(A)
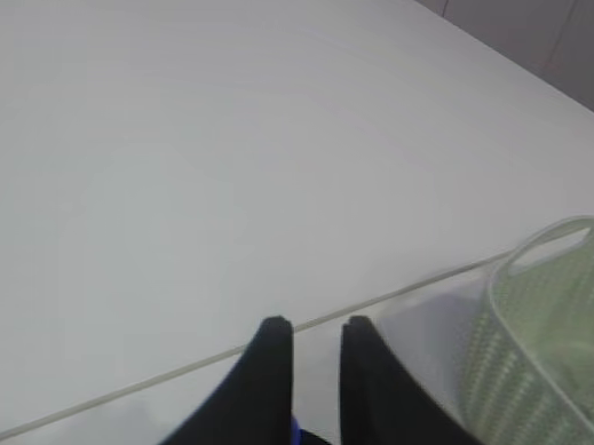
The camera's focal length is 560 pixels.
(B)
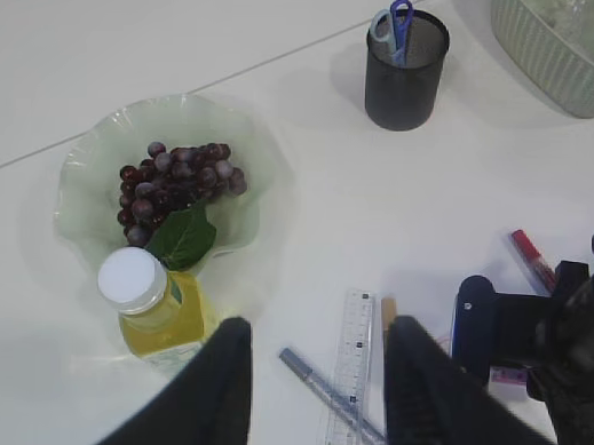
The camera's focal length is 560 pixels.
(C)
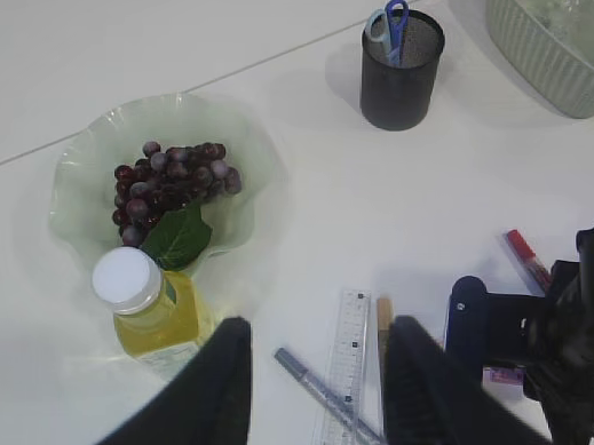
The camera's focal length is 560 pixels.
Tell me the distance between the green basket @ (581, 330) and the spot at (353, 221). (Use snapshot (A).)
17.1 cm.
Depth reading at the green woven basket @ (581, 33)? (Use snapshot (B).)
64.6 cm.
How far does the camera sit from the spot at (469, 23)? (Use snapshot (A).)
105.2 cm.
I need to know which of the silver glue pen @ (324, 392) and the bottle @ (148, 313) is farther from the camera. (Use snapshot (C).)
The silver glue pen.
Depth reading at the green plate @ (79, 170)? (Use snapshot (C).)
59.3 cm.
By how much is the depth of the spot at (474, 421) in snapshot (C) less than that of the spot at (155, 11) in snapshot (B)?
66.8 cm.
